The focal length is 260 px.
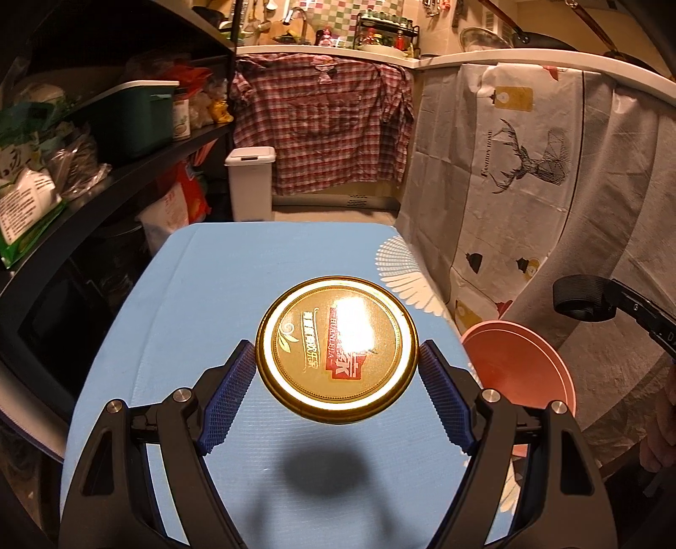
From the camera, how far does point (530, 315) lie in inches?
15.79

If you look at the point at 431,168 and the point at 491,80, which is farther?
the point at 431,168

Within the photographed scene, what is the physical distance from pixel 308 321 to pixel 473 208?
65.5 cm

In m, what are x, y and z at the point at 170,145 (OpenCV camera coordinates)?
(-0.417, -0.322, 0.485)

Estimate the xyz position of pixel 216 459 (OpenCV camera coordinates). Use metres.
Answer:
(-0.106, 0.160, 0.165)

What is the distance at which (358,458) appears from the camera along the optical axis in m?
0.186

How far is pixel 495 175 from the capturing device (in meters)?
0.511

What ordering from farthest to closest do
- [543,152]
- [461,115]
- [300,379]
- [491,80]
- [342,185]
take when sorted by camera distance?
[342,185]
[461,115]
[491,80]
[543,152]
[300,379]

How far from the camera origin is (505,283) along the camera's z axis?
552 mm

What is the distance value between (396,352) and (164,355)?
26.3 centimetres

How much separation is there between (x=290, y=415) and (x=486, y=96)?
742 millimetres

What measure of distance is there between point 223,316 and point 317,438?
18.6 cm

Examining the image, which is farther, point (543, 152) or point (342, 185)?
point (342, 185)

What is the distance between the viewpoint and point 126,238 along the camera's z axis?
0.420m

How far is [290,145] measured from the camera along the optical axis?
103.9cm

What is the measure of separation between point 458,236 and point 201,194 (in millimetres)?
878

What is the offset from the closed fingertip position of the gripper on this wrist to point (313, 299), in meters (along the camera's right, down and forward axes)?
(-0.013, -0.023, 0.000)

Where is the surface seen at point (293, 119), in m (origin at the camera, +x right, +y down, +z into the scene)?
(-0.196, -0.675, 0.974)

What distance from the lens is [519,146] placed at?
417mm

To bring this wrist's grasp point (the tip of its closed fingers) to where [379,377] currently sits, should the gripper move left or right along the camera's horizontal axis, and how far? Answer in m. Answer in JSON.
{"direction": "right", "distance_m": 0.018}

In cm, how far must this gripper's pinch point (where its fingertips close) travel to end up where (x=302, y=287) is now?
3.4

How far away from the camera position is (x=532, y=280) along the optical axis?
415 mm

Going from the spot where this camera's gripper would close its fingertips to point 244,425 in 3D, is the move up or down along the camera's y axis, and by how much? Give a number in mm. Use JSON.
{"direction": "down", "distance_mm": 103}

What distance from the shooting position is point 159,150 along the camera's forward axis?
1.413 ft

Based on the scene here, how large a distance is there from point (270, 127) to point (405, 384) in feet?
3.803

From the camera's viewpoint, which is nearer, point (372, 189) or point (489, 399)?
point (489, 399)

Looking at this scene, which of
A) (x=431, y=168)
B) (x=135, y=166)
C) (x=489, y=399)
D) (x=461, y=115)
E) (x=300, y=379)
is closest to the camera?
(x=489, y=399)
